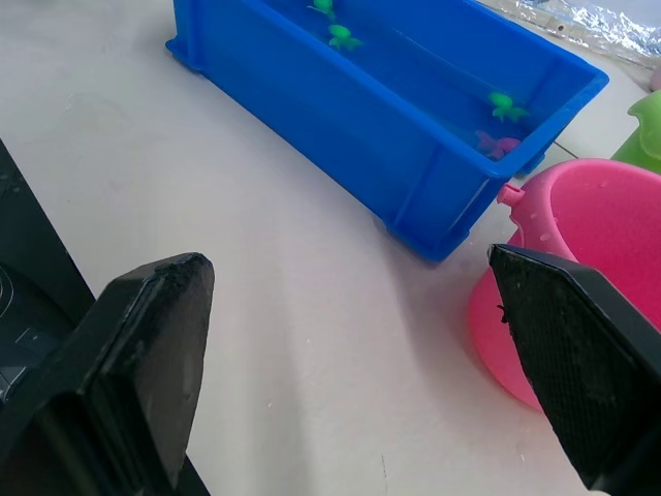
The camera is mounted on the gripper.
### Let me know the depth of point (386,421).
0.190 meters

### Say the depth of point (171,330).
0.068 meters

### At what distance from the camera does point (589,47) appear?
0.496 meters

